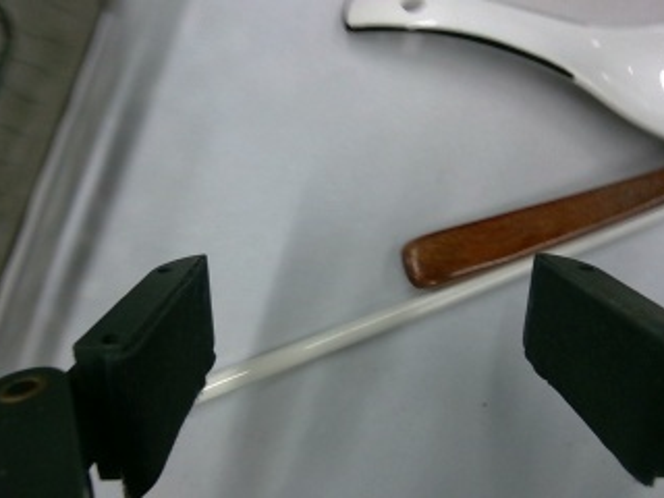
[INFO] range offset pixel x=631, y=216 behind pixel x=115, y=434: 69 mm
[INFO] camera depth of pixel x=177, y=229: 141 mm
[INFO] pixel x=374, y=335 distance from lens: 140 mm
[INFO] distance camera to pixel x=476, y=374: 139 mm
[INFO] line length pixel x=631, y=216 to pixel x=476, y=374: 66 mm
